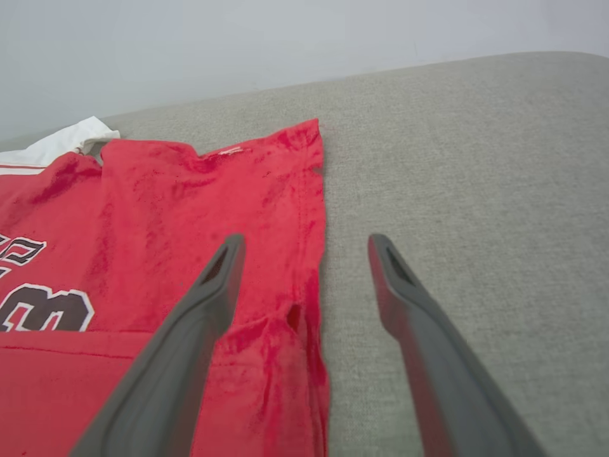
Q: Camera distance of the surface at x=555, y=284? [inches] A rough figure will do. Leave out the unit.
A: 6
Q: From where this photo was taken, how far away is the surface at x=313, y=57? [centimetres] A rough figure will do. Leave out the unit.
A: 51
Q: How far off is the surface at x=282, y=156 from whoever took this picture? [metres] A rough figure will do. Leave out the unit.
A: 0.24
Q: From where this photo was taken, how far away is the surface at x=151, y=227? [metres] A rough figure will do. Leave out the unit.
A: 0.21
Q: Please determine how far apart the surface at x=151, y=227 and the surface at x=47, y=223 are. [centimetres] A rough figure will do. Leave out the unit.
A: 11
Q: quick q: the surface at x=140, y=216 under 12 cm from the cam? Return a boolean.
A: false
